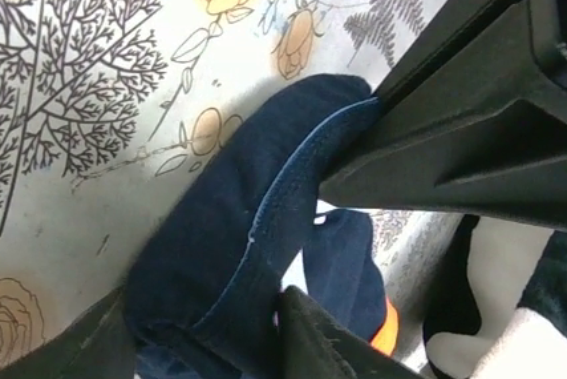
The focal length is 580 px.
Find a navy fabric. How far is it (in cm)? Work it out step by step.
Pixel: (229, 240)
Edge pixels: (191, 366), (294, 84)
Span in pixels = √((294 - 191)² + (366 - 84)²) = 300 px
True span ≈ 7.8 cm
Distance from the camera = focal length × true span / span in pixels = 580 × 7.8 / 300 = 15.1 cm
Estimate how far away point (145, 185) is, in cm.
13.9
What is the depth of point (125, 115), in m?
0.125
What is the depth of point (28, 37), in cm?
10.0
